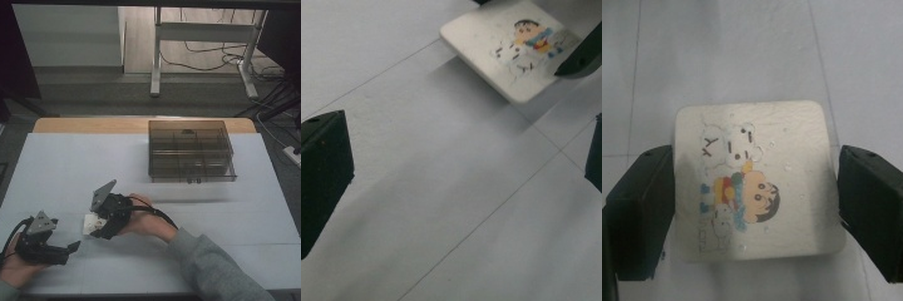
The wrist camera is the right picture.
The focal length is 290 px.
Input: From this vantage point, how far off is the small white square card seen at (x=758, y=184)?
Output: 8.8 cm
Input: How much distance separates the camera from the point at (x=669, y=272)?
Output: 10.8 cm
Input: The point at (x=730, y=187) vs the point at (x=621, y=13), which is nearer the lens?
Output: the point at (x=730, y=187)
